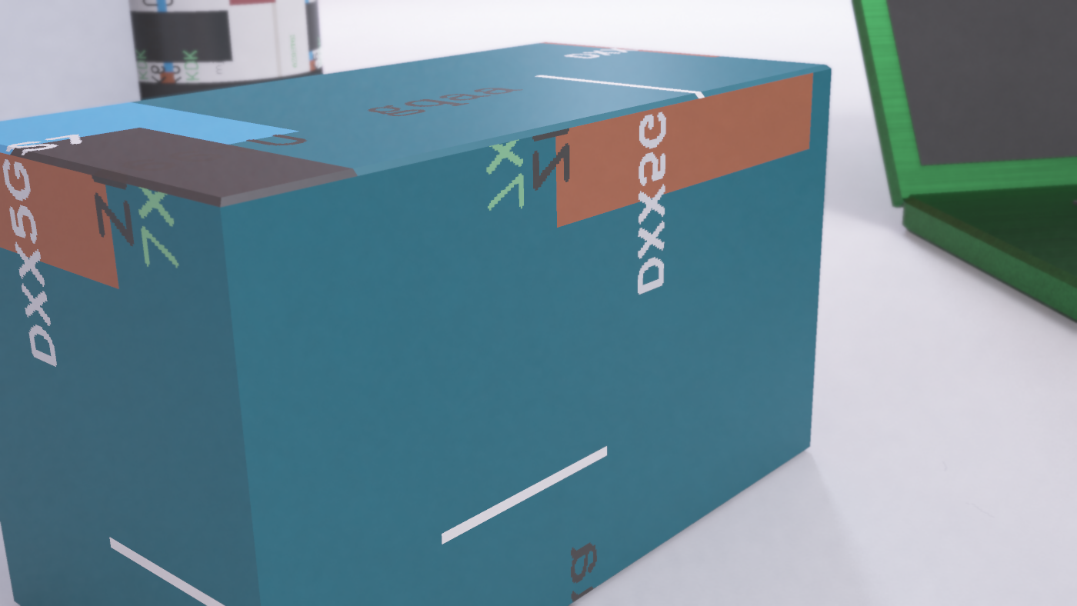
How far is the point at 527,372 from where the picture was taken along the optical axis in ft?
0.576

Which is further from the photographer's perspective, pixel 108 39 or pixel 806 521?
pixel 108 39

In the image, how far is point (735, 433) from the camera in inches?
8.85

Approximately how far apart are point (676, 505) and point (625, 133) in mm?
70

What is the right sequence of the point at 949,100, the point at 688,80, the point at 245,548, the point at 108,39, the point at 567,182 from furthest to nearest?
the point at 108,39, the point at 949,100, the point at 688,80, the point at 567,182, the point at 245,548

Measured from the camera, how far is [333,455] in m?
0.150

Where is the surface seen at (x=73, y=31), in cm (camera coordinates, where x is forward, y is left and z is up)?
(43.2, 16.4, 9.6)

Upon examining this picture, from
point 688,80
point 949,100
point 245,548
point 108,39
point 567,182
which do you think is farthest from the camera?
point 108,39

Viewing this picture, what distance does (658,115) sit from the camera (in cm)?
18.7

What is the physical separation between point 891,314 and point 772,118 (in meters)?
0.132

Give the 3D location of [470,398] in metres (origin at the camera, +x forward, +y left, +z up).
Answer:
(0.167, 0.009, -0.013)

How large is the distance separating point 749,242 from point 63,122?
114mm

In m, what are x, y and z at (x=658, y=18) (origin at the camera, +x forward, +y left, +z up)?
(1.130, -0.111, 0.263)

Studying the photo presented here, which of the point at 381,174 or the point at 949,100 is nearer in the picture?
the point at 381,174

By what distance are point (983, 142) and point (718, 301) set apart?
24.4 centimetres

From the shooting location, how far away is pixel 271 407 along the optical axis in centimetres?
14.1

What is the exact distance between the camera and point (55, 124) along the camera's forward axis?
177 mm

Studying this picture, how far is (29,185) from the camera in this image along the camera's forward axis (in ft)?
0.521

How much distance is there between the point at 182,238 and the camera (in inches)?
5.40

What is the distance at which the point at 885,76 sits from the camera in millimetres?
418

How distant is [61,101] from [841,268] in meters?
0.270

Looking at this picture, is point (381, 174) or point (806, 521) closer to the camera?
point (381, 174)

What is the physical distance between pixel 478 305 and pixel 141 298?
0.143 ft
